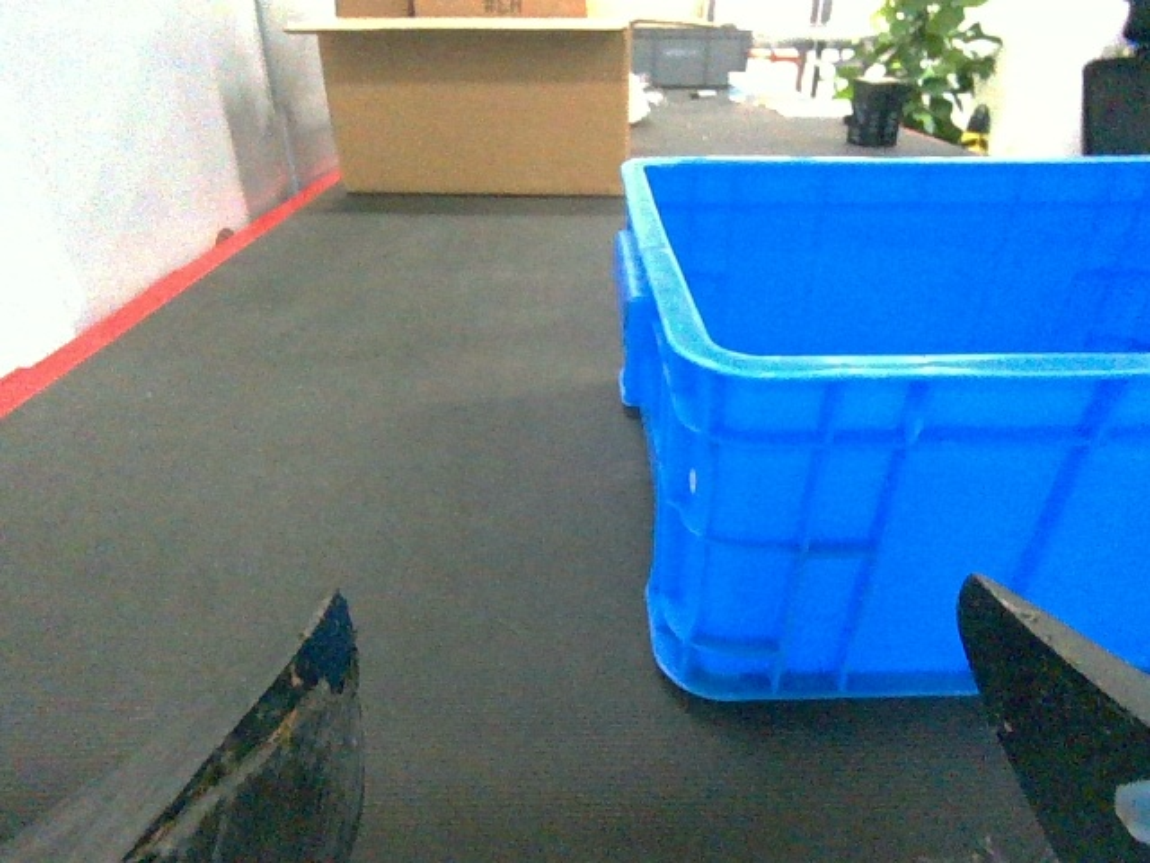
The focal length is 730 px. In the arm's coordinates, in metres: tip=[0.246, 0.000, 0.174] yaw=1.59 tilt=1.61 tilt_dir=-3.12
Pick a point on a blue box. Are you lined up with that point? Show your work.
Blue box: pixel (884, 376)
Going straight down, the gripper lands: below the picture
Offset right in the picture: about 0.082 m
Offset up in the picture: about 0.130 m
Picture right, in the arm's axes = (cos(yaw), sin(yaw)) = (cos(1.59), sin(1.59)) = (-0.019, 1.000)
Picture up, in the arm's axes = (-sin(yaw), cos(yaw)) = (-1.000, -0.019)
Move = offset right * picture right + offset up * picture up = 0.082 * (-0.019, 1.000) + 0.130 * (-1.000, -0.019) = (-0.132, 0.080) m
Target = tip + move = (0.246, 0.000) + (-0.132, 0.080) = (0.114, 0.080) m
Length of the move = sqrt((-0.132)^2 + 0.080^2) = 0.154 m
Lined up (within 0.02 m)? 0.154 >= 0.02, so no
